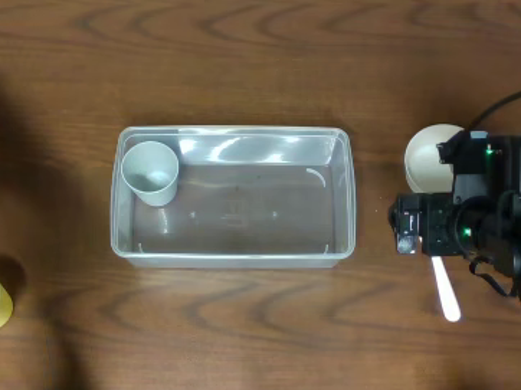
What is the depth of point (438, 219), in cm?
69.3
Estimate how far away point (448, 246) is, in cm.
69.9
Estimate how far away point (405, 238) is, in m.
0.717
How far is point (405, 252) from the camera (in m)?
0.720
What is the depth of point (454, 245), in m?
0.701
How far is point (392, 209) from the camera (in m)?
0.766
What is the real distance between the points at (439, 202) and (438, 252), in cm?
5.4
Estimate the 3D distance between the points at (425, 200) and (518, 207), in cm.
12.8
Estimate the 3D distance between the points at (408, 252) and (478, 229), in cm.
9.8
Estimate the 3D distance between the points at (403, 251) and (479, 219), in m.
0.096
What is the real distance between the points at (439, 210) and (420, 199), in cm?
2.5
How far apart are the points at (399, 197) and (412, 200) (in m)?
0.014
